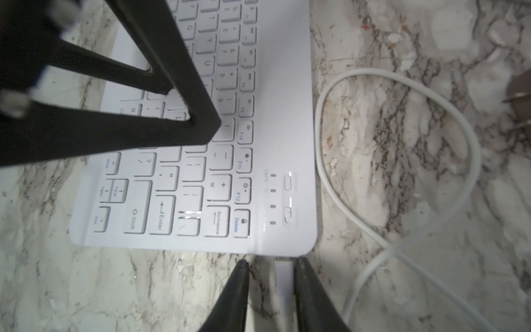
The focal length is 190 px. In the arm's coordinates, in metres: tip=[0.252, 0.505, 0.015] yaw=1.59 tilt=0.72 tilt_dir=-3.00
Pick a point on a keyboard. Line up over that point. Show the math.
Keyboard: at (224, 196)
Spot straight below the gripper: (269, 267)
Gap right in the image: about -0.026 m
Gap up in the image: about 0.035 m
Image right, in the arm's axes = (cos(yaw), sin(yaw)) = (cos(1.59), sin(1.59)) = (-0.019, 1.000)
Image up, in the arm's axes = (-sin(yaw), cos(yaw)) = (-1.000, -0.019)
Move = gap right * image right + gap up * image up = -0.026 * (-0.019, 1.000) + 0.035 * (-1.000, -0.019) = (-0.035, -0.027) m
New position = tip + move = (0.252, 0.505) + (-0.035, -0.027) = (0.217, 0.478) m
Distance to move = sqrt((-0.035)^2 + (-0.027)^2) = 0.044 m
Lined up to begin with (within 0.02 m)? 0.044 >= 0.02, so no
